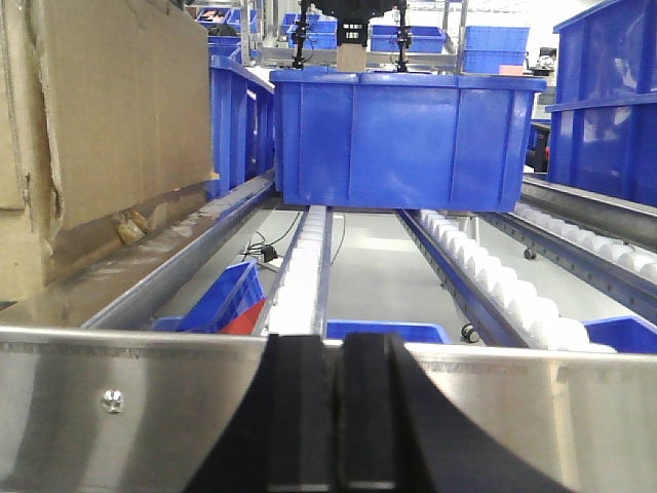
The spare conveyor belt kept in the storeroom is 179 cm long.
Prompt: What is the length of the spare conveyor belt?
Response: 179 cm

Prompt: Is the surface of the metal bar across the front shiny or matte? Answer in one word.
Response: Shiny

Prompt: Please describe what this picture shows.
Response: A view along a metal rack with rows of white rollers, with a brown cardboard box on the left and blue plastic bins at the back and right.

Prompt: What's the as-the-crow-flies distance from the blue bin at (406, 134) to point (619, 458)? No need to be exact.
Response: 50 centimeters.

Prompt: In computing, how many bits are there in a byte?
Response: Eight bits

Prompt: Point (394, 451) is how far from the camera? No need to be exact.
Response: 8 centimeters.

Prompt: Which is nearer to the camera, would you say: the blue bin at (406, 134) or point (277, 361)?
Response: Point (277, 361).

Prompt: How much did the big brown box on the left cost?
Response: I can't tell its cost from the photo.

